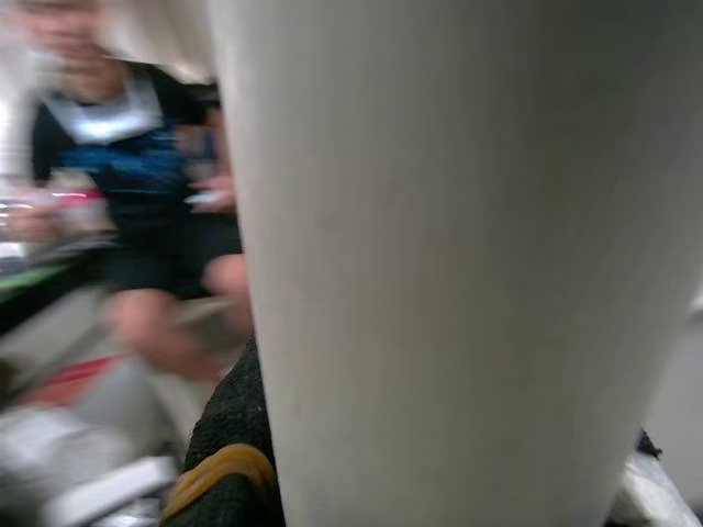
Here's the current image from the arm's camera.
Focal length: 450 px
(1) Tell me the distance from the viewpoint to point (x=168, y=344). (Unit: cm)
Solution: About 87.4 centimeters.
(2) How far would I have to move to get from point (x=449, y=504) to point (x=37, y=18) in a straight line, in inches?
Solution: About 43.8 inches.
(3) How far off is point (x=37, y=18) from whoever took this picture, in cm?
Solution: About 84.7 centimeters.
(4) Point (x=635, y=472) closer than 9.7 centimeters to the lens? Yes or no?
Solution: Yes.
